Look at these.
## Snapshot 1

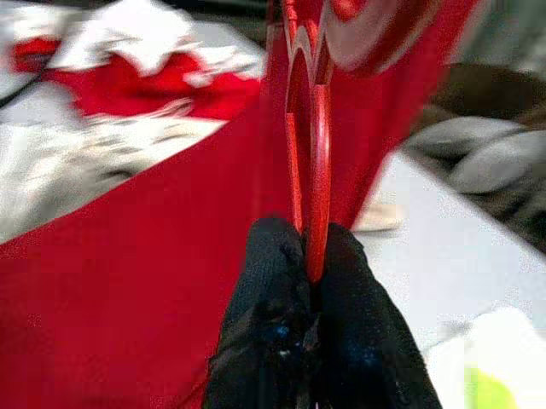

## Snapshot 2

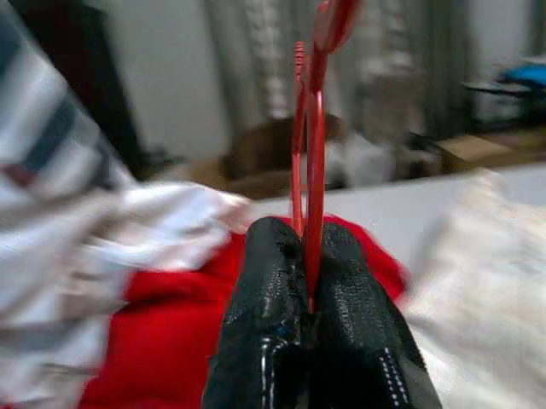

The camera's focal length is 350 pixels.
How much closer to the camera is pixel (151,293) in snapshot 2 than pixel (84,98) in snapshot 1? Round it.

31 centimetres.

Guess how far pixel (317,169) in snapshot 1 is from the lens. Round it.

About 7 centimetres.

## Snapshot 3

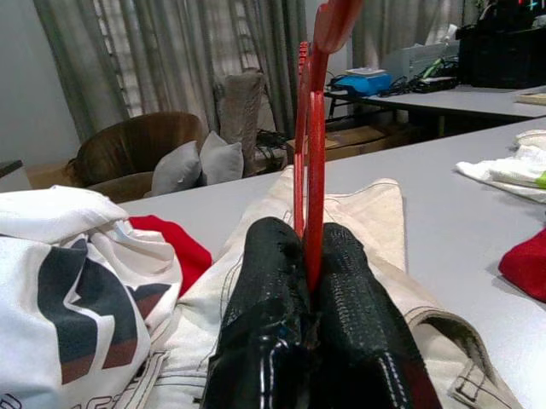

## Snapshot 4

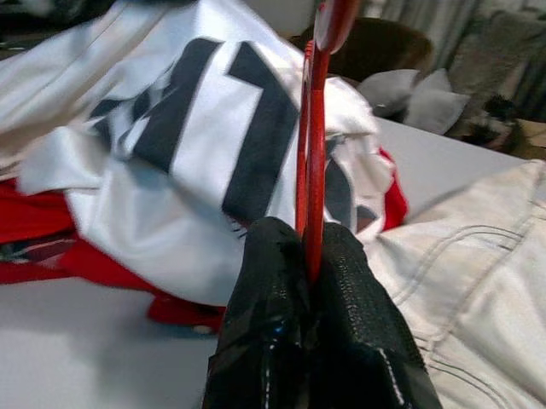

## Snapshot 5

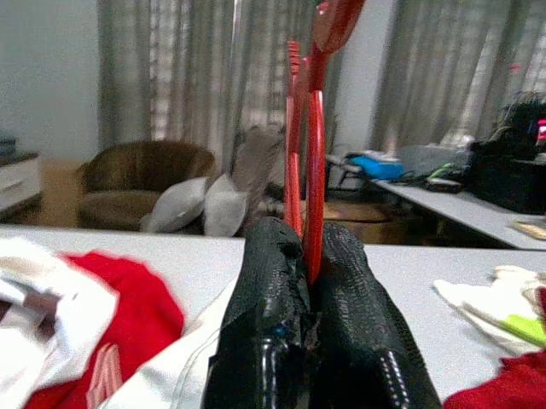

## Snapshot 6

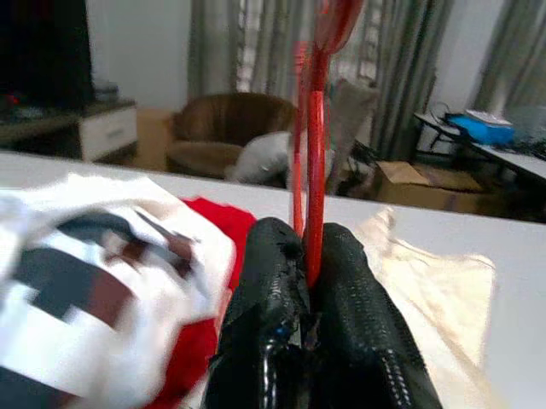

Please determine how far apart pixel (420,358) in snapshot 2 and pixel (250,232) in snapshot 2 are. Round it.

About 4 centimetres.

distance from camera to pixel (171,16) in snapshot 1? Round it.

About 58 centimetres.

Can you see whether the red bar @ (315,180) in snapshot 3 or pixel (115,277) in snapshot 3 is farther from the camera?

Pixel (115,277) in snapshot 3.

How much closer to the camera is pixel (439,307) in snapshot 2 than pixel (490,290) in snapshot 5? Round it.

33 centimetres.

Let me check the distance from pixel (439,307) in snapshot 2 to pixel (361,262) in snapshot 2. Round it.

About 19 centimetres.

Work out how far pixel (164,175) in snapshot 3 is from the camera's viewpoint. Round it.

About 128 centimetres.

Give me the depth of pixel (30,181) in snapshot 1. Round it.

About 38 centimetres.

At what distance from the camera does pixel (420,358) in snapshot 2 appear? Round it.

About 6 centimetres.

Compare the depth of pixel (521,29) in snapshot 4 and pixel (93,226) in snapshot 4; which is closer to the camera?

Pixel (93,226) in snapshot 4.

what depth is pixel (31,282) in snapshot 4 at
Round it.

About 25 centimetres.

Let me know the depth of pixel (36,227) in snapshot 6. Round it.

About 23 centimetres.

